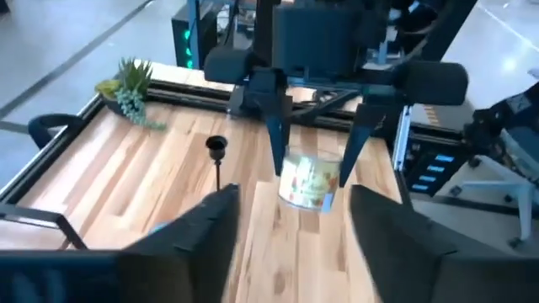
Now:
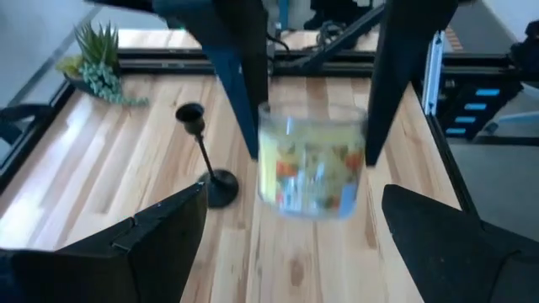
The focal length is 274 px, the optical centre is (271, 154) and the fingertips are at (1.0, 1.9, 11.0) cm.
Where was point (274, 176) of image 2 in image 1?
[290, 184]
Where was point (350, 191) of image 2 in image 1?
[329, 198]
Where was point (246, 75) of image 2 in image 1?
[282, 129]
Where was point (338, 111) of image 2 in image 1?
[329, 154]
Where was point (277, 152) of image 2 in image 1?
[293, 171]
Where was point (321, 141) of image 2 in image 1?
[317, 168]
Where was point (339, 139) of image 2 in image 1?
[327, 169]
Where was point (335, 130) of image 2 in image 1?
[325, 163]
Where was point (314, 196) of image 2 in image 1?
[310, 197]
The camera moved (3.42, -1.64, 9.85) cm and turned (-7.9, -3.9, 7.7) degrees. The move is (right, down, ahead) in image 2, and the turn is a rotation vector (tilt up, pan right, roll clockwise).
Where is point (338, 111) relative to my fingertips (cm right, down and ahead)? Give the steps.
In image 1: (329, 154)
Lens distortion: small
Without the rotation = (329, 154) rotated by (7.9, 3.9, -7.7) degrees = (346, 106)
Shift in x = 346 - 338 = 8 px, too small to triangulate
Depth by eye ≈ 13.5 cm
Right of the camera = (x - centre x) * depth / focal length = (338 - 271) * 13.5 / 274 = 3.3 cm
Down from the camera = (y - centre y) * depth / focal length = (111 - 154) * 13.5 / 274 = -2.1 cm
Offset = (right, down, depth) - fingertips = (3.3, -2.1, 13.5) - (1.0, 1.9, 11.0) = (2.3, -4.0, 2.5) cm
Would closing now pinch that exact spot? no
